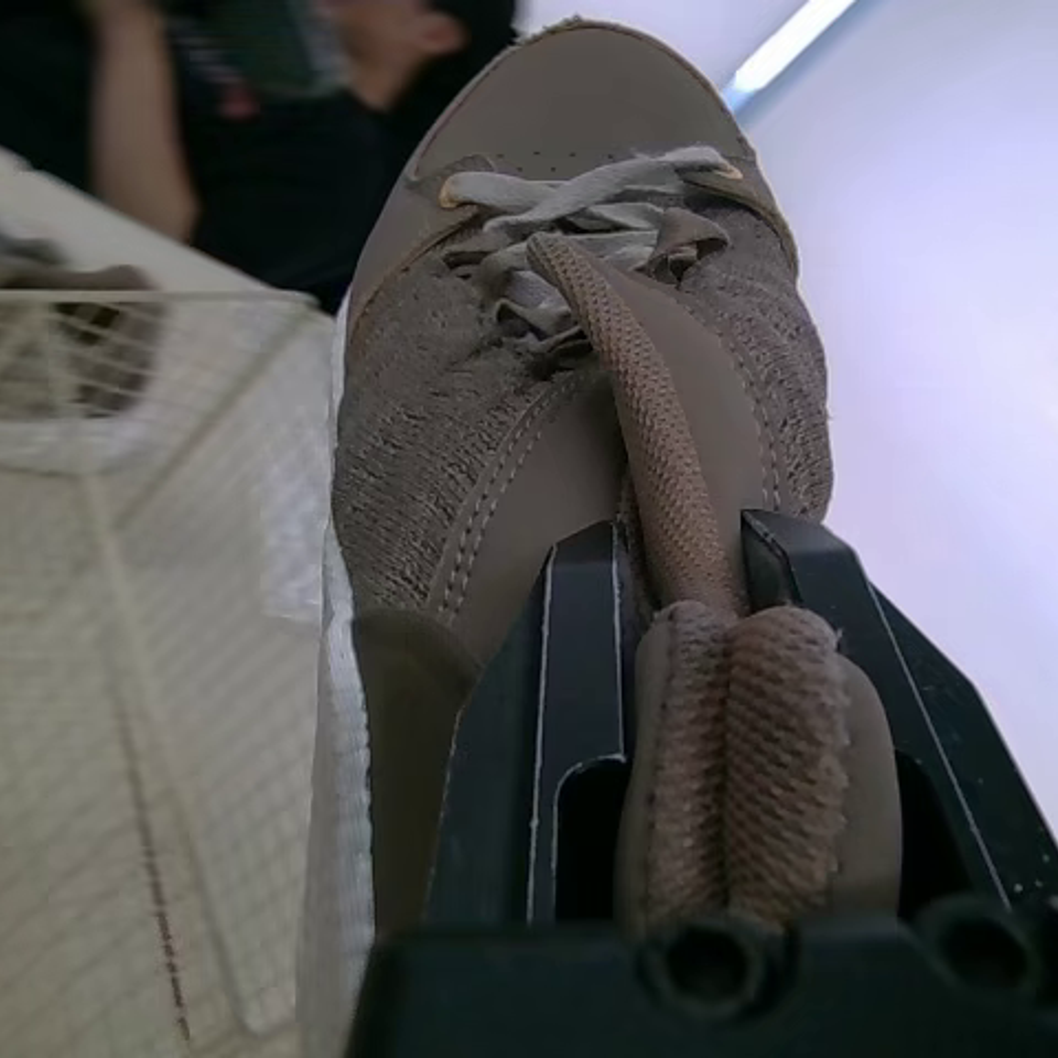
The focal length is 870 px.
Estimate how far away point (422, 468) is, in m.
0.114
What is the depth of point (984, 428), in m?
0.797
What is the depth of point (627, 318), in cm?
10.5
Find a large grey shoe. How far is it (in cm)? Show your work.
Location: (552, 342)
Endpoints: (333, 509), (826, 456)
Apparent span = √((826 − 333)² + (509 − 456)²) = 496 px
Physical span ≈ 7.1 cm
Distance = focal length × physical span / apparent span = 870 × 7.1 / 496 = 12.5 cm
